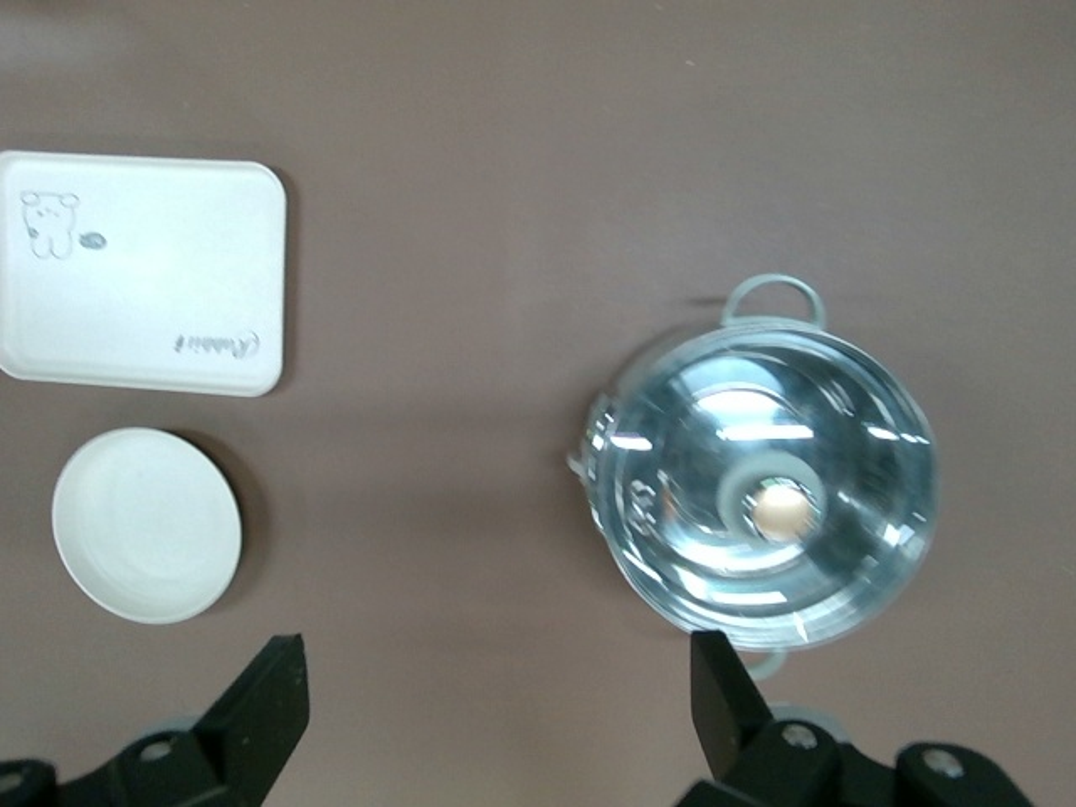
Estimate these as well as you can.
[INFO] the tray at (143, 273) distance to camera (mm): 633
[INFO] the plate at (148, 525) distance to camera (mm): 662
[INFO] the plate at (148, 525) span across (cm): 19.3
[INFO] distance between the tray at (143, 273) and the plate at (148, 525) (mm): 255
